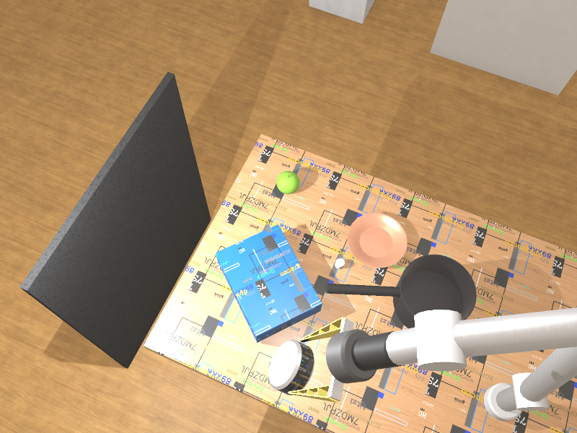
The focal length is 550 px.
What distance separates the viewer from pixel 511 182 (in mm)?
2366

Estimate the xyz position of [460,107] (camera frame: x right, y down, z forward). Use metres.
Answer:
(0.793, -0.503, 2.538)

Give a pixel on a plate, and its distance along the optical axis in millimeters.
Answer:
(377, 239), 1375 millimeters

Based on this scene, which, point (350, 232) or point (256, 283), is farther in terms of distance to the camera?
point (350, 232)

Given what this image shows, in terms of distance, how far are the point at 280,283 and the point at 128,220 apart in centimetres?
52.8

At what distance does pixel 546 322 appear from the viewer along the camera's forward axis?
63.0cm

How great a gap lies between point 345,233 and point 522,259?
0.442 metres

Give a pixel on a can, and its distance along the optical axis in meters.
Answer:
[291,366], 0.879 meters

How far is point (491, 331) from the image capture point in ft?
2.119

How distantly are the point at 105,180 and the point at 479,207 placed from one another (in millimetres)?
1582

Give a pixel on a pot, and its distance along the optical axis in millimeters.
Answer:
[423, 289], 1321 millimeters

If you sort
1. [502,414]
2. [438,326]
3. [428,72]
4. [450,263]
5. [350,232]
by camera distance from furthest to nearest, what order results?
[428,72] > [350,232] > [450,263] > [502,414] > [438,326]

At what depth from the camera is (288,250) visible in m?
1.299

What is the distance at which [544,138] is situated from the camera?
247.0 cm

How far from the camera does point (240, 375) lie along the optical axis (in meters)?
1.229

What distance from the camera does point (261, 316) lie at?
4.030 ft

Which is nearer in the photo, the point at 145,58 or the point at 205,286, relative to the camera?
the point at 205,286

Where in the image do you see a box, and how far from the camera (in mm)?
(268, 283), 1263 mm

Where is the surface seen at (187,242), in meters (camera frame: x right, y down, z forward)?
(-0.383, 0.100, 2.097)

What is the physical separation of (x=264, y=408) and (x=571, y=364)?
1369 millimetres

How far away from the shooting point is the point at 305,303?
1.243 meters
